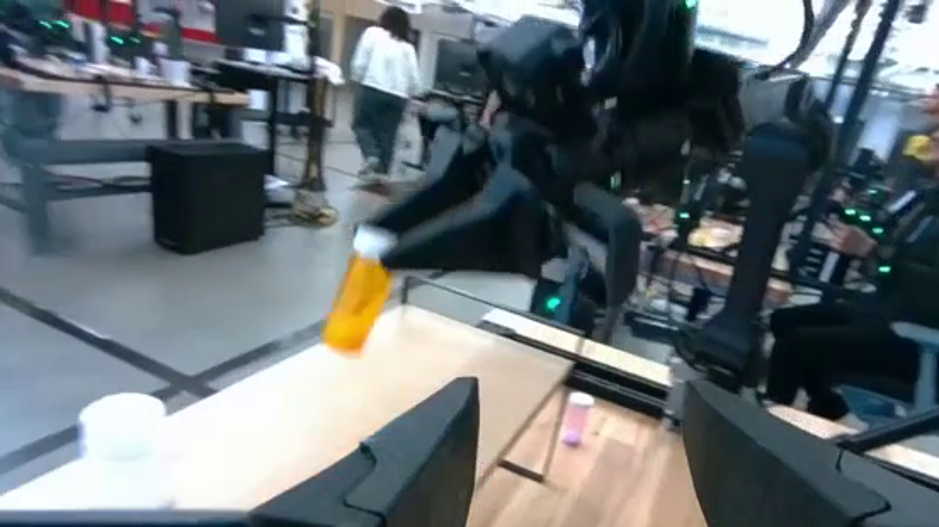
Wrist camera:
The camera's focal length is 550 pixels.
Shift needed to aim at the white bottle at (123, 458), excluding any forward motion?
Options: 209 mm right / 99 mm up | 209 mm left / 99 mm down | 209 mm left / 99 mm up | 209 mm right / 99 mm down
209 mm left / 99 mm down
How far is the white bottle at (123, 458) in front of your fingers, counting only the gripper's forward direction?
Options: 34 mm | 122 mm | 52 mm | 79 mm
122 mm
